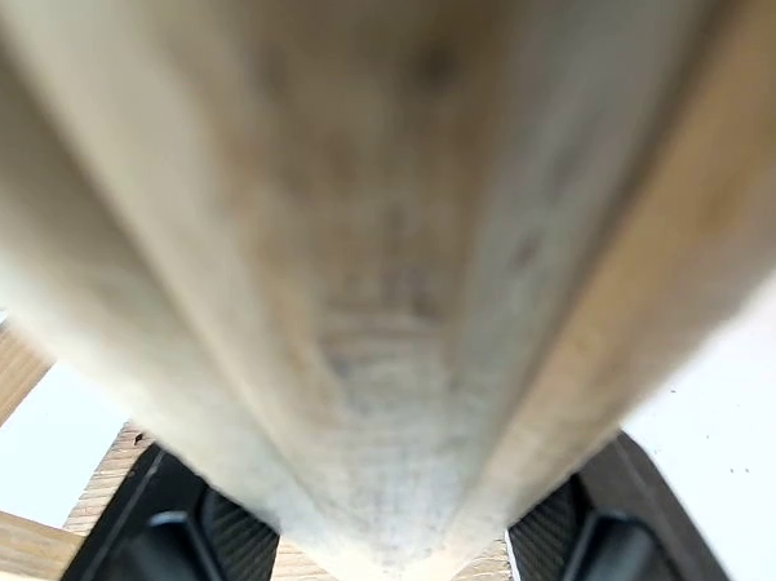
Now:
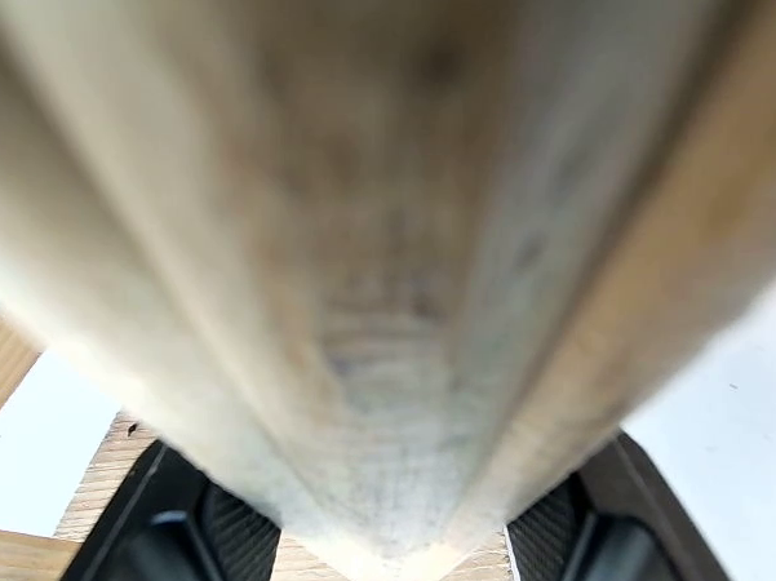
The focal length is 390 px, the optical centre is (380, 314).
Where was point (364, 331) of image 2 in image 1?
moved
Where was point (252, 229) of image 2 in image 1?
moved
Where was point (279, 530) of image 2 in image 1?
on the gripper
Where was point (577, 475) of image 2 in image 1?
on the gripper
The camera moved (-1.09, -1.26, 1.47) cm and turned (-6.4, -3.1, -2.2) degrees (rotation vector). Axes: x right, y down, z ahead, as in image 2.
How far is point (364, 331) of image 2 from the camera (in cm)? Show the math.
Same point in image 1: it moved, so can't triangulate
Depth: about 4.3 cm
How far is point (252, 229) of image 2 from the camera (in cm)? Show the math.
Same point in image 1: it moved, so can't triangulate
Depth: about 3.7 cm
